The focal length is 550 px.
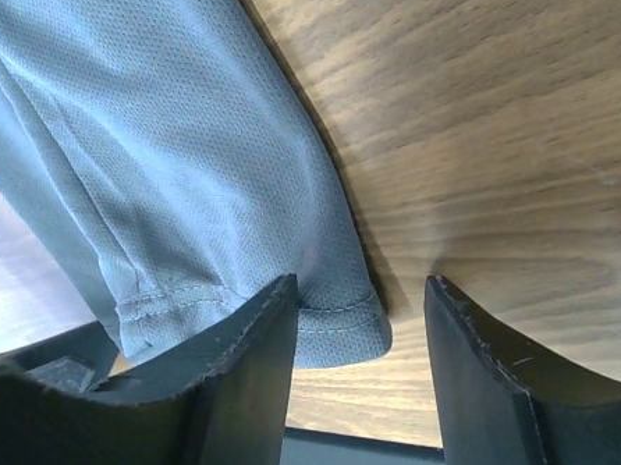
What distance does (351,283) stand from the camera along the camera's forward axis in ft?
0.52

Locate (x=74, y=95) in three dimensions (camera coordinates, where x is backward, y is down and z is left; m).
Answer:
(-0.179, -0.045, 0.077)

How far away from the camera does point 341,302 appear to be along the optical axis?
6.35 inches

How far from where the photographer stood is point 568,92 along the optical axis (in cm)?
10.1

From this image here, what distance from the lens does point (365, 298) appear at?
0.16 meters

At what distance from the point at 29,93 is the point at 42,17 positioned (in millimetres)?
35

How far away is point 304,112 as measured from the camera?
0.464 ft

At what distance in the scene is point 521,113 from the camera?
109mm

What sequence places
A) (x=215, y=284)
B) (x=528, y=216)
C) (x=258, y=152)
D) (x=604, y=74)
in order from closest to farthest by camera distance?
(x=604, y=74), (x=528, y=216), (x=258, y=152), (x=215, y=284)

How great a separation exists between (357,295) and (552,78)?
0.276 ft

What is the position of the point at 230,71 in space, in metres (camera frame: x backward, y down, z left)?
(-0.147, -0.044, 0.022)

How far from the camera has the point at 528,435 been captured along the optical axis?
0.196 feet

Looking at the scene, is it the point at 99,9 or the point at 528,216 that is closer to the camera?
the point at 528,216

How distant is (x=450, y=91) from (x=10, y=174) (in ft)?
0.68

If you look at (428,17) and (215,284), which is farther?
(215,284)

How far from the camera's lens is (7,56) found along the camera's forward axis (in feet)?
0.61

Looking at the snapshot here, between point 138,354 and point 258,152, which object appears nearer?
point 258,152

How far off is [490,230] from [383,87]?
0.148 feet

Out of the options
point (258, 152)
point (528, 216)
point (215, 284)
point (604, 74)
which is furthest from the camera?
point (215, 284)

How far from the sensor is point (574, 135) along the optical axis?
10.5cm

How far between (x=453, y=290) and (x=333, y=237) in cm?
4.3

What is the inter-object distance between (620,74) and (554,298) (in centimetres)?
6.1

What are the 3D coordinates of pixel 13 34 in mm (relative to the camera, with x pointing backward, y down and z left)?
(-181, -66, 98)
